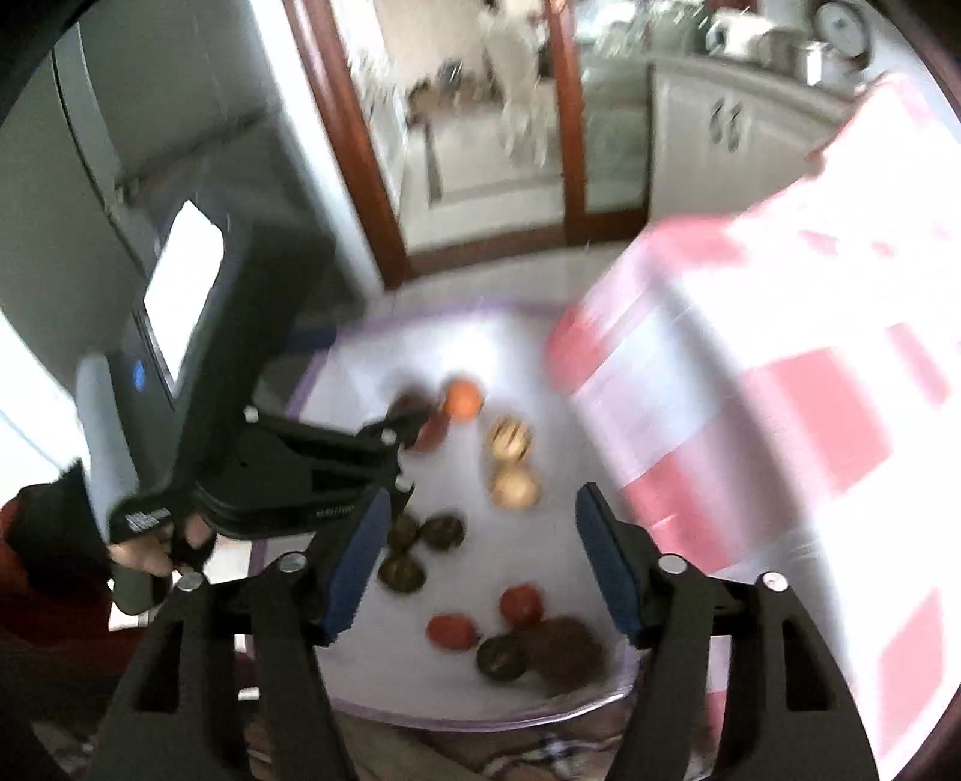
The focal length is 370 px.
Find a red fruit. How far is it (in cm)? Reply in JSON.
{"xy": [522, 608], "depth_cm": 25.3}
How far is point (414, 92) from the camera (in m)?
2.62
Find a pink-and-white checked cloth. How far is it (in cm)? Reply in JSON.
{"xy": [762, 370], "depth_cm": 11.3}
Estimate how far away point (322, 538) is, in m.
0.08
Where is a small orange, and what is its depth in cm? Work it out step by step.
Pixel: (465, 399)
Opposite edges: (460, 420), (468, 379)
Span in the image = √((468 − 460)² + (420 − 379)²) = 42 px
Real span ≈ 4.3 cm
Depth = focal length × real span ÷ span in the image = 370 × 4.3 ÷ 42 = 37.9 cm
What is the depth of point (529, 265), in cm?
135.2
